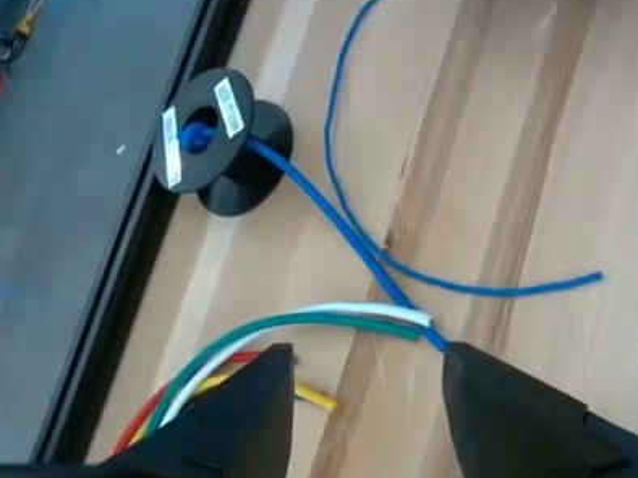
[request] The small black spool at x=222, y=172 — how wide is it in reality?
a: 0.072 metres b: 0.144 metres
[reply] a
